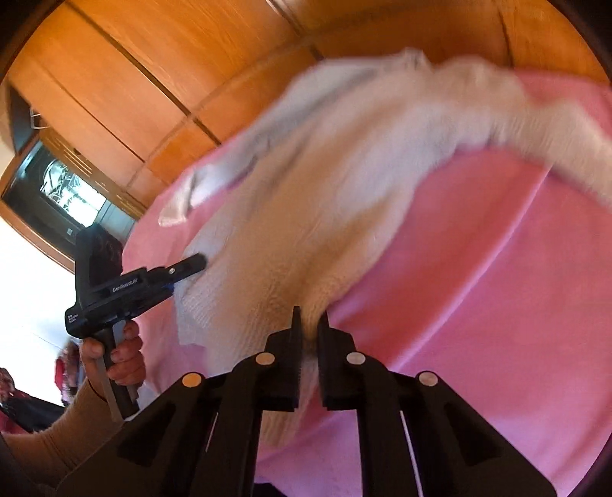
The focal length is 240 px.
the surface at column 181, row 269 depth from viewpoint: 21.9 centimetres.
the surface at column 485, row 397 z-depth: 9.6 centimetres.
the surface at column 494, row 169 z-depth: 15.6 centimetres.
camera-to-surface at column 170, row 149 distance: 69.9 centimetres.
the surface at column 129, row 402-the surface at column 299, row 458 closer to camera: The surface at column 299, row 458.
